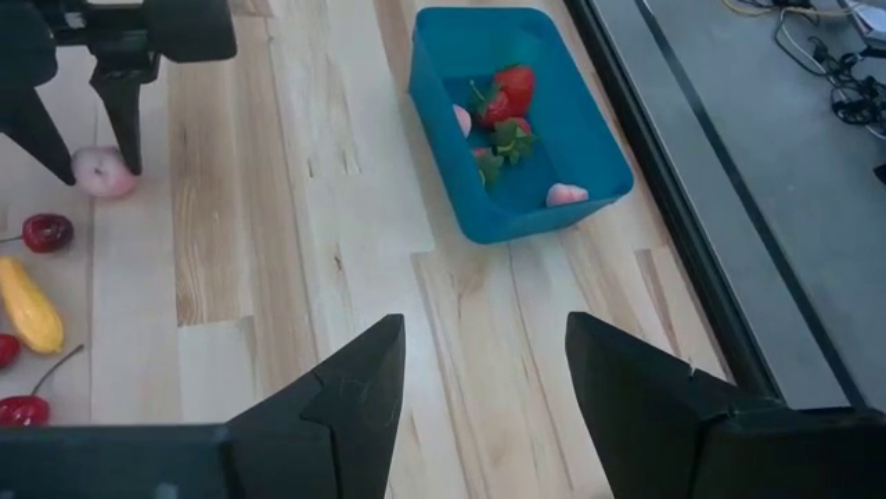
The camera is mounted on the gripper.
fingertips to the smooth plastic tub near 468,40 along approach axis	12.9 in
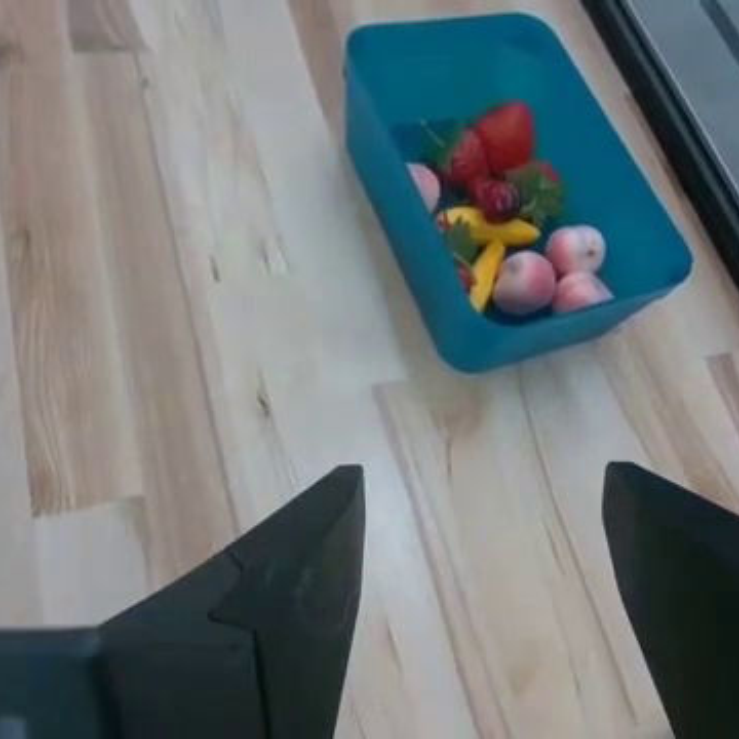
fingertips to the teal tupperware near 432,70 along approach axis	12.7 in
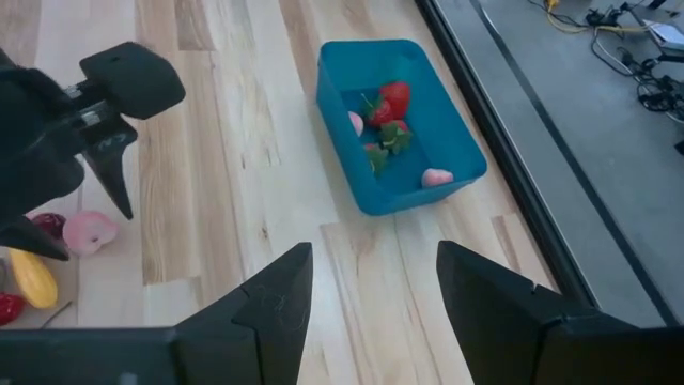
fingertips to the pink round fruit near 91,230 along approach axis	5.5 in
